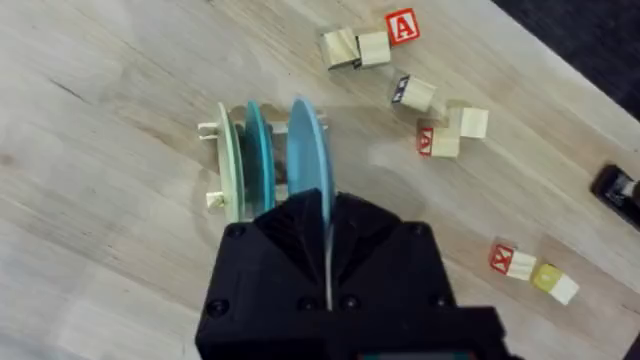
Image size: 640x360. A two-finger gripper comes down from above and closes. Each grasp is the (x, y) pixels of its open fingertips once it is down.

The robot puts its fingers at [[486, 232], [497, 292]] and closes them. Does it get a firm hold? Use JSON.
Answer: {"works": false, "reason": "slips"}

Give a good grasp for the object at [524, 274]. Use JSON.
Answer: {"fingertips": [[502, 277], [511, 238]]}

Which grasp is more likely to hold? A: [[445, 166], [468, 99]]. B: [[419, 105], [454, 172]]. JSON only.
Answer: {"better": "A", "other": "blocked"}

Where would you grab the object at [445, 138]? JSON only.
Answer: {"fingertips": [[446, 97], [450, 165]]}

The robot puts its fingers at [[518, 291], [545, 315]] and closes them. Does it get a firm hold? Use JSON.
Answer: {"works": false, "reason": "misses"}

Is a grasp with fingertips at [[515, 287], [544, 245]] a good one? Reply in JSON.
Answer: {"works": false, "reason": "misses"}

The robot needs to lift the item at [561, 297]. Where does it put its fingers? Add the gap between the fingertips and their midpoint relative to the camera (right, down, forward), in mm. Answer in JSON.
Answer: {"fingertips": [[530, 304], [566, 255]], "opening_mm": 75, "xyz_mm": [276, 130, 450]}

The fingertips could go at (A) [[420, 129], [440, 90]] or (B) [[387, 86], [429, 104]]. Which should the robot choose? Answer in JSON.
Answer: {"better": "B", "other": "slips"}

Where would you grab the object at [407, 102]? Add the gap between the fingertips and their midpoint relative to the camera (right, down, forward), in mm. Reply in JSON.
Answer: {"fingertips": [[405, 118], [410, 70]], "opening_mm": 50, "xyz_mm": [89, -85, 390]}

